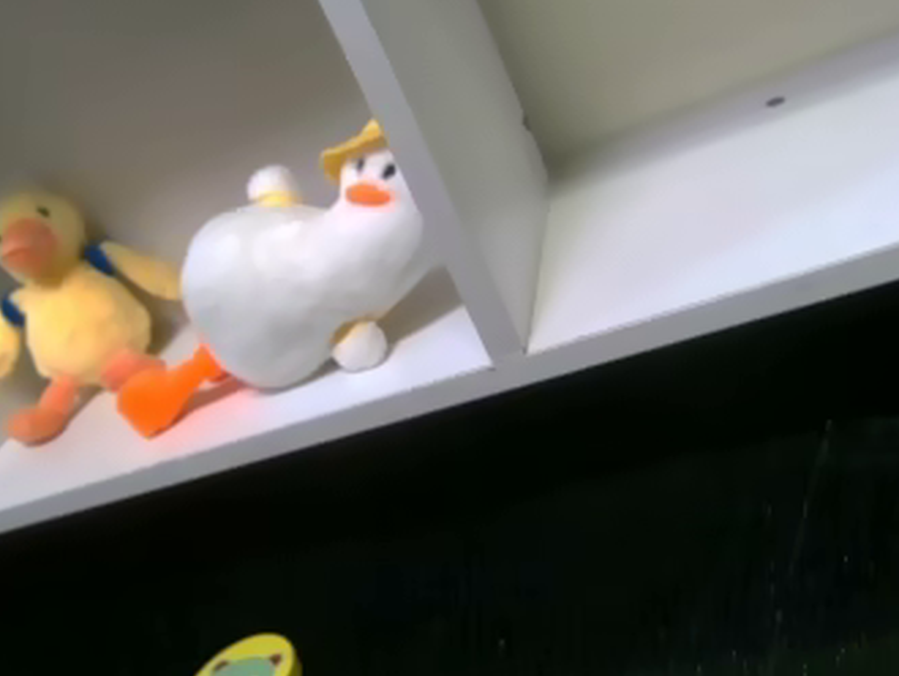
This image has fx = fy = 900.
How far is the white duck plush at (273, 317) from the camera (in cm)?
37.1
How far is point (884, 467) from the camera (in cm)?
31.7
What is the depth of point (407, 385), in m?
0.335
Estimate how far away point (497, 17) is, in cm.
44.4
